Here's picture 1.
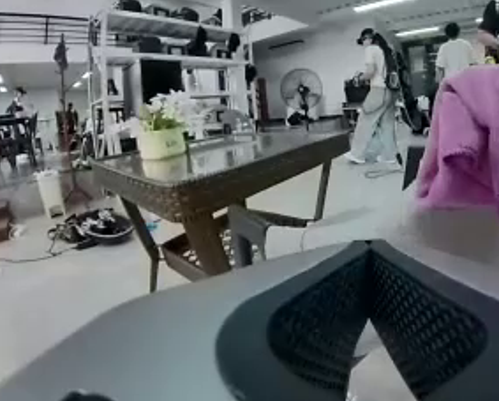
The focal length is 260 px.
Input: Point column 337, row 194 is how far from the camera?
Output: around 89.1 in
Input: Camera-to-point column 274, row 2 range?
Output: around 162.7 in
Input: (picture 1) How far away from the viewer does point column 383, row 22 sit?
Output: around 163.5 in
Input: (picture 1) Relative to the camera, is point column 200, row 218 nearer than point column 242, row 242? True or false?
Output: false
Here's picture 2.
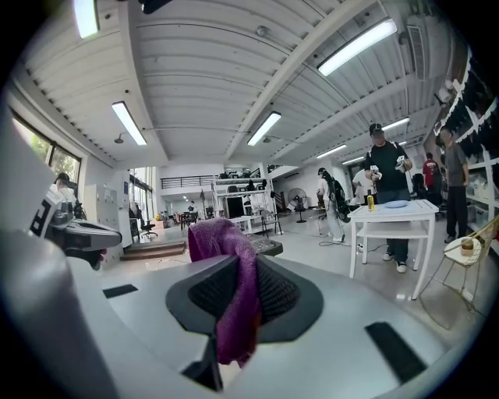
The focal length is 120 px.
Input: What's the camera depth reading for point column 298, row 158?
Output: around 192.5 in
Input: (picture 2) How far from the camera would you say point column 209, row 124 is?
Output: around 93.6 in
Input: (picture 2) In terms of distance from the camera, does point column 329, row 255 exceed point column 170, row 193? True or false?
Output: false
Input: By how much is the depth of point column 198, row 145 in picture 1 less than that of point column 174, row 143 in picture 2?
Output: 69.6 in
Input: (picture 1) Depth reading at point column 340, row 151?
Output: around 31.6 in
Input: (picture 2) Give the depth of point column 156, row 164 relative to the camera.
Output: around 124.4 in
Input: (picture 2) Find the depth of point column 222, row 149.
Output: around 145.2 in
